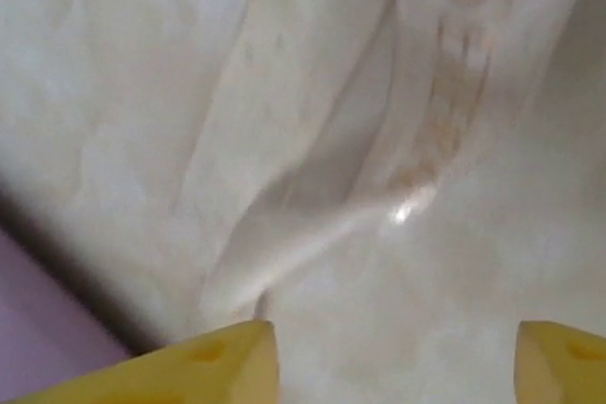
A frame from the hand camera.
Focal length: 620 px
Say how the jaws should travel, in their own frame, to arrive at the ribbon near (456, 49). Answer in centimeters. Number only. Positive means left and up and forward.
[-1.1, 3.6, 3.5]
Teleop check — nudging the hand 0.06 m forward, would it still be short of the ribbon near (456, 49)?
No.
